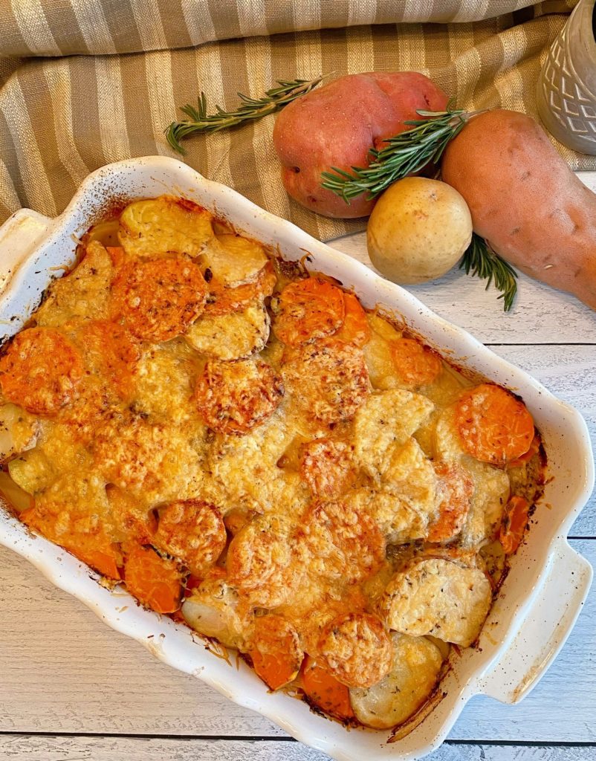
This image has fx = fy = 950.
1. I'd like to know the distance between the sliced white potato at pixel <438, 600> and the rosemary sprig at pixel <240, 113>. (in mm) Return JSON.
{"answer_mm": 380}
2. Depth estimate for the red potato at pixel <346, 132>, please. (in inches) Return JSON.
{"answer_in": 25.6}
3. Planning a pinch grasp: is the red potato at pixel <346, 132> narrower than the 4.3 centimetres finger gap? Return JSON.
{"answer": false}
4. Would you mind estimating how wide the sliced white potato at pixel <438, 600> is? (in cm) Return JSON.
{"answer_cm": 6.9}
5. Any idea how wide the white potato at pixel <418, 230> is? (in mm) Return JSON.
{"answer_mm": 75}
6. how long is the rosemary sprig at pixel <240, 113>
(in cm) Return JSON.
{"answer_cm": 12.4}
